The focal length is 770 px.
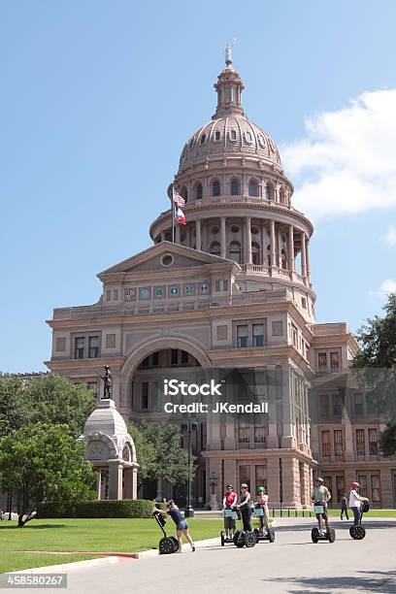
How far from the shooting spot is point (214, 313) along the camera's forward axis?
247 feet

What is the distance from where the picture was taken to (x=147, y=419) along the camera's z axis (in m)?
78.1

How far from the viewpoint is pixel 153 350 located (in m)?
77.4

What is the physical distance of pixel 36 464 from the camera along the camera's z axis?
3703 cm

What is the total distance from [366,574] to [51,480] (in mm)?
23491

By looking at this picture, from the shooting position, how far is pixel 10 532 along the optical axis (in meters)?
32.1

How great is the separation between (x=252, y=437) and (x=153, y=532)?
138 feet

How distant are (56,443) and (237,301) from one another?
39.6 meters

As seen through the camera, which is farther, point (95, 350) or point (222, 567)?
point (95, 350)

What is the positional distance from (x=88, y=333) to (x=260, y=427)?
67.2 ft

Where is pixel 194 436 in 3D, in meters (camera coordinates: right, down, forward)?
(-0.34, 13.88, 76.94)

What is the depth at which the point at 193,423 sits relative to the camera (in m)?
75.8

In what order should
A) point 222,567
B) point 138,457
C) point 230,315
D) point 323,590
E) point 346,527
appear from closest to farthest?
point 323,590 < point 222,567 < point 346,527 < point 138,457 < point 230,315

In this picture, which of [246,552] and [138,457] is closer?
[246,552]

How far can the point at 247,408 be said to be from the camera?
7206cm

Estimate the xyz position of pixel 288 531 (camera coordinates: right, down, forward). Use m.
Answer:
(4.13, 10.66, 35.09)

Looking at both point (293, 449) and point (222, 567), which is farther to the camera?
point (293, 449)

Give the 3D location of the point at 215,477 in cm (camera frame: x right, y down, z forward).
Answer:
(166, 1664, 7131)

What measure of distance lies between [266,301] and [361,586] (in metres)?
60.7

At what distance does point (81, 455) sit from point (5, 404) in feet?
74.8

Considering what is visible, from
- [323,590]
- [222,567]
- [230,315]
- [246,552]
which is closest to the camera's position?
[323,590]

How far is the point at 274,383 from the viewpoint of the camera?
235 ft

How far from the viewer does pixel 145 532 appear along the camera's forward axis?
100 feet
